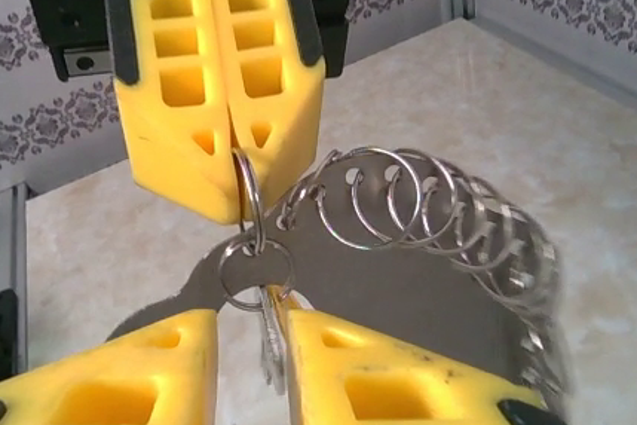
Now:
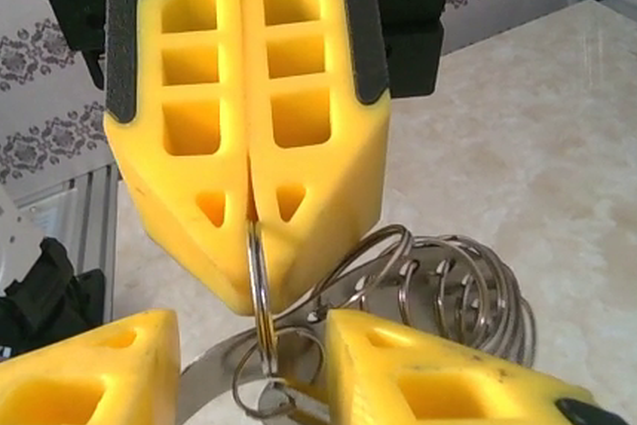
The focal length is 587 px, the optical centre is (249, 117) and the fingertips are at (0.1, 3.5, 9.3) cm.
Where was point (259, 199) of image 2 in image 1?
[238, 134]
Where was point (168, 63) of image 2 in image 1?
[158, 41]
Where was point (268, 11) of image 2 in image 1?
[230, 2]
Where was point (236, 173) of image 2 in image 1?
[220, 116]
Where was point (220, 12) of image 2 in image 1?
[195, 3]
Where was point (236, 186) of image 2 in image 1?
[221, 126]
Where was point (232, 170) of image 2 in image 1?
[217, 114]
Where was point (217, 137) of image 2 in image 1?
[202, 93]
